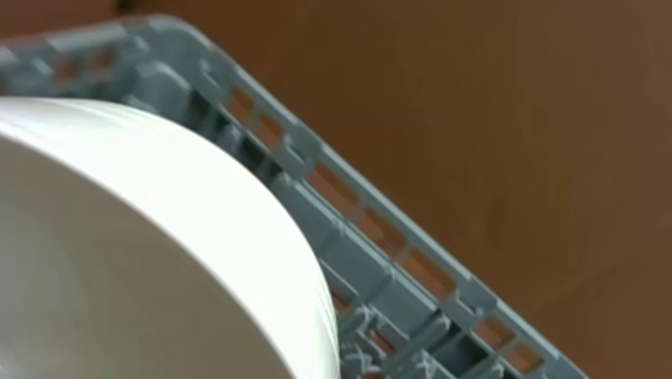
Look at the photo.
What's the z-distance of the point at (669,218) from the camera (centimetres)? Roughly 48.4 cm.
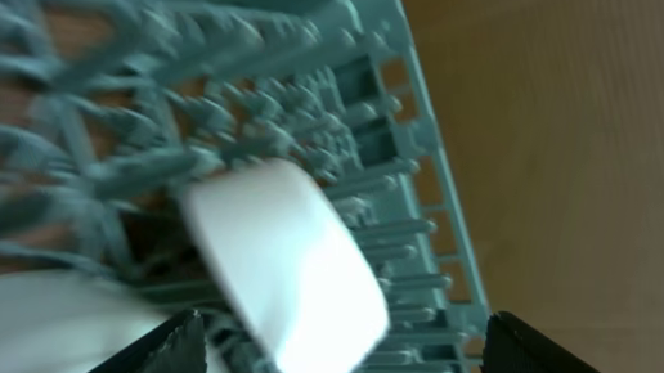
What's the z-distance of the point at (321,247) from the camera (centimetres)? Roughly 17.0 cm.
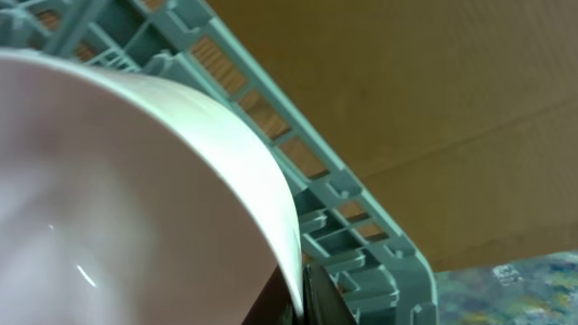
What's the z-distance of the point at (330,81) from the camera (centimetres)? Roughly 39.7 cm.
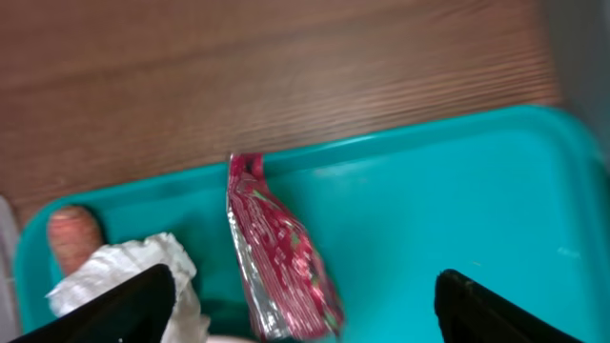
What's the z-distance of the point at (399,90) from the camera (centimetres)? Roughly 23.5 cm.
